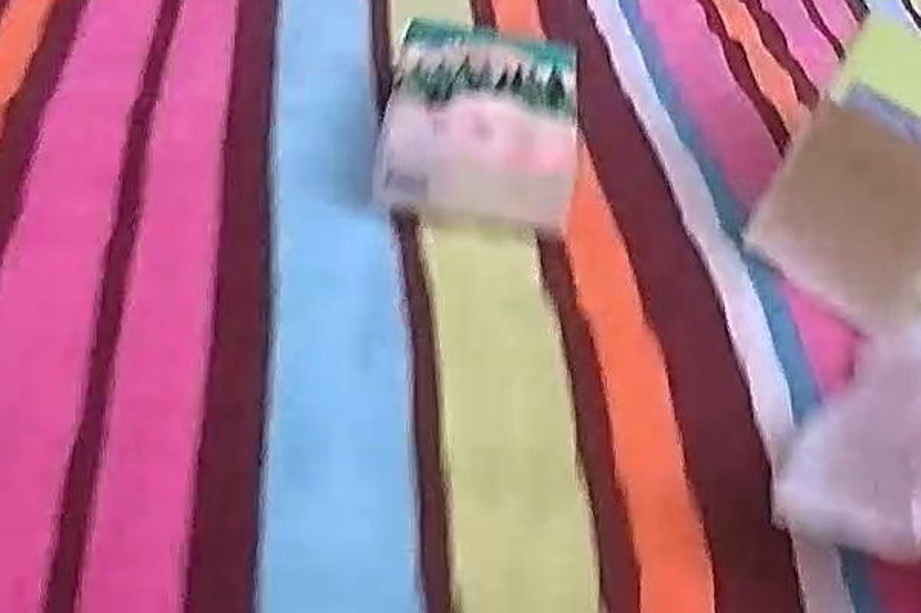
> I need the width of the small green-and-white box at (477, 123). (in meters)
about 0.053 meters
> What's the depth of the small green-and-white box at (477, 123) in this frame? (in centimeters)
about 24.1 centimeters
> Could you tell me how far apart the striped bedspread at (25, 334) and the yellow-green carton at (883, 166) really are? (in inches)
about 8.7 inches
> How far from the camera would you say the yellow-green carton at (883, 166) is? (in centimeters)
about 21.2 centimeters
